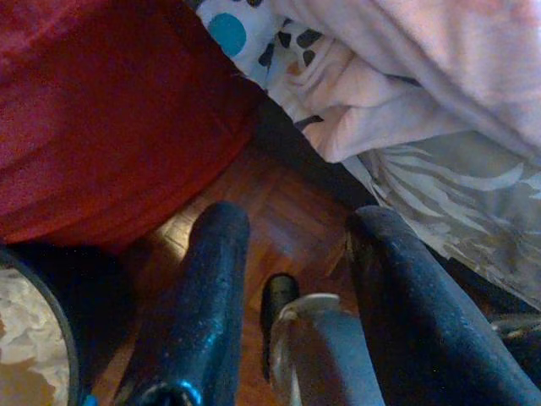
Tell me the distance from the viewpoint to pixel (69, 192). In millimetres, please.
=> ~334mm
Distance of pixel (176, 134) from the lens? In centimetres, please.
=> ~43.0cm
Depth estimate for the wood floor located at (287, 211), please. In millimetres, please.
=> ~634mm
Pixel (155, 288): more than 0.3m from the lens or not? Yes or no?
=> Yes
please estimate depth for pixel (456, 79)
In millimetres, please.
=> ~160mm
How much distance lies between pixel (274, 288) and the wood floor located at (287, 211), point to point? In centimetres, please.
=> ~14.1cm
